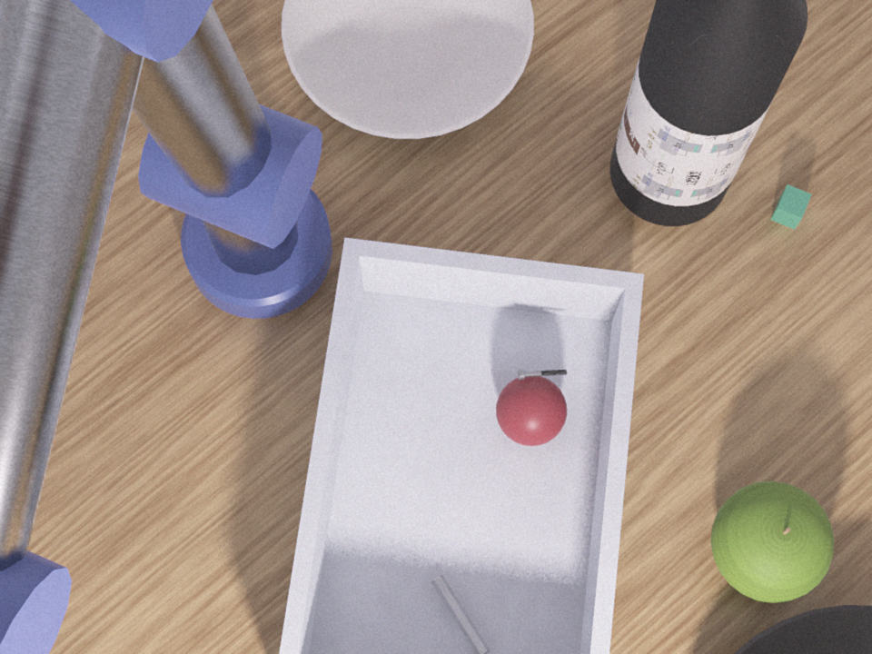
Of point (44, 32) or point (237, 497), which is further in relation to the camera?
point (237, 497)

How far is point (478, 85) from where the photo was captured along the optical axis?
107.6cm

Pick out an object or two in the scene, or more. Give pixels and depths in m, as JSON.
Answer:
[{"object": "bolt", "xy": [540, 373], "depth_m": 0.977}, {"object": "ball", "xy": [531, 411], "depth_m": 0.965}]

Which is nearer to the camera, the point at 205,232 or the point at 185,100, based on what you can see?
the point at 185,100

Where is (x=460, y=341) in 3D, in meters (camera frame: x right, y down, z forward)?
(0.018, 0.011, 1.028)

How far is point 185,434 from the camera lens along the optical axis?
3.315 ft

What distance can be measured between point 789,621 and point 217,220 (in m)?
0.44

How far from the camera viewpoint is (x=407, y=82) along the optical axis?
108.7 centimetres

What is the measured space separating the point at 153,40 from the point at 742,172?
1.940 ft

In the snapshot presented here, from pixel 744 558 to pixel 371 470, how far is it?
255mm

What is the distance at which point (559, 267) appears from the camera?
0.97m

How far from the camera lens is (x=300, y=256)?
1.01m

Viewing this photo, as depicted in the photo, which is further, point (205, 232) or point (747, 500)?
point (205, 232)

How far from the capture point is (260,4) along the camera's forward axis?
43.72 inches

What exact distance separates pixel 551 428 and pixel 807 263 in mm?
234

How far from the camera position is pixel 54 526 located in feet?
3.25

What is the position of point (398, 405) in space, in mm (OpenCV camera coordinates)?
(-26, 55, 1014)

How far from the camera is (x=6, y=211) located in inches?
23.42
